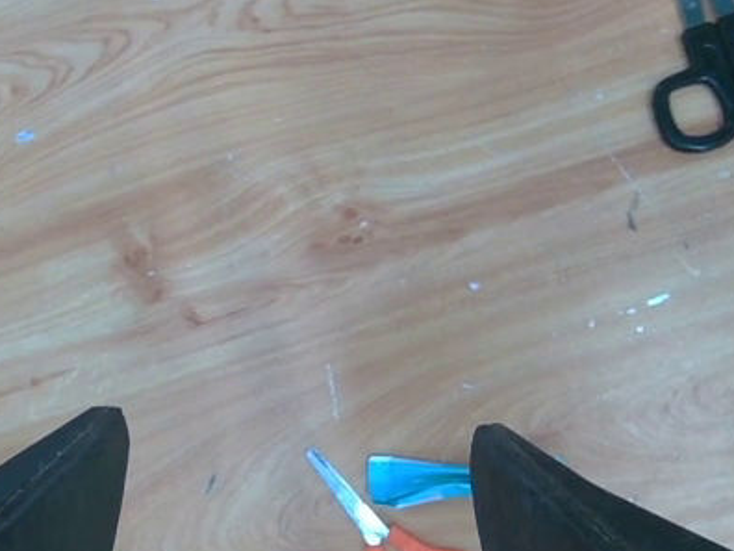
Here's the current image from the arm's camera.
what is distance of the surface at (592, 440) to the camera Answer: About 0.317 meters.
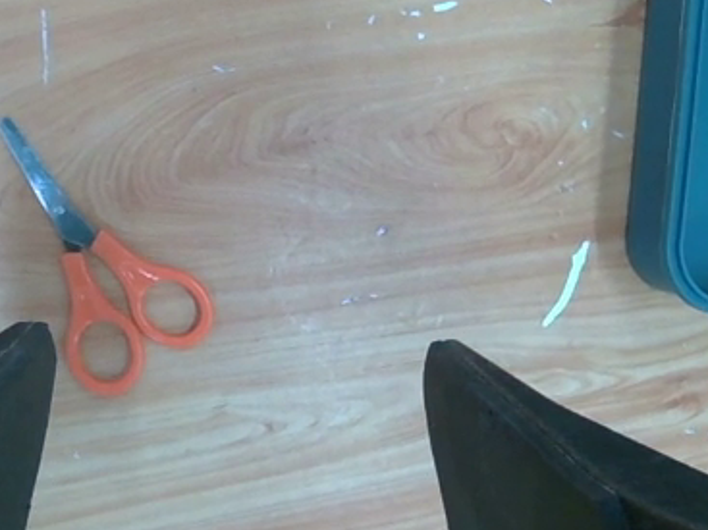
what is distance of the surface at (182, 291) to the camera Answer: About 0.263 meters.
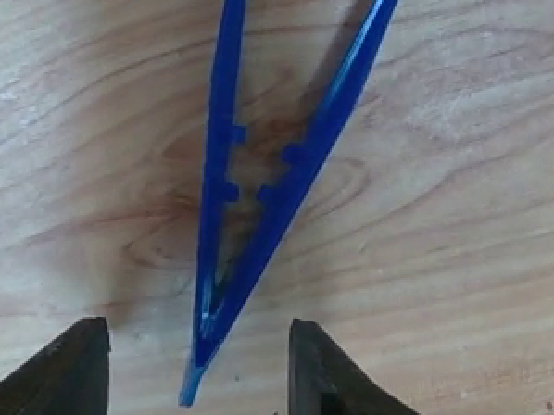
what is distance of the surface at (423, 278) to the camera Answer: About 0.153 meters.
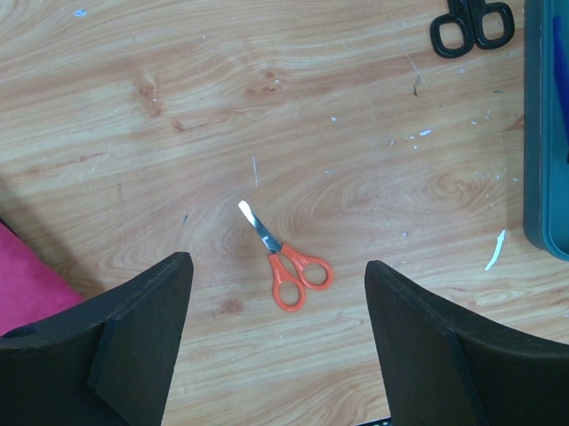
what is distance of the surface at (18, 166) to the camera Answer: About 0.284 meters.
